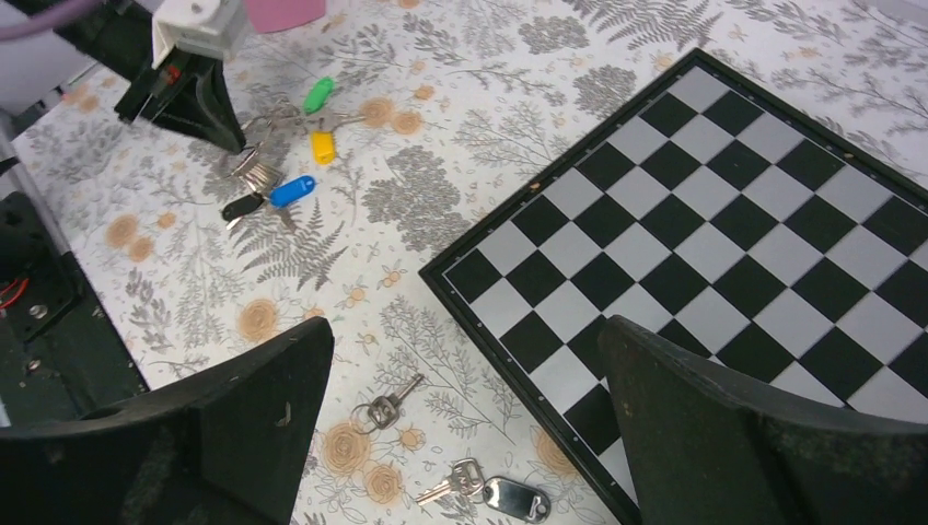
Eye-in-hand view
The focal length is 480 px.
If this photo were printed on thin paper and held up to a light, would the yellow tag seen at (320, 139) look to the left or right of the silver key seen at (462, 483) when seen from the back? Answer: Right
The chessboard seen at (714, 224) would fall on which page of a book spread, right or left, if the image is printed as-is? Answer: Right
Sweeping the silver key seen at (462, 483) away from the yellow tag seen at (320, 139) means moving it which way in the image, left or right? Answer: Right
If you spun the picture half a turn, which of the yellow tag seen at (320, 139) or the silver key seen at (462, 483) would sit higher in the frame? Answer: The silver key
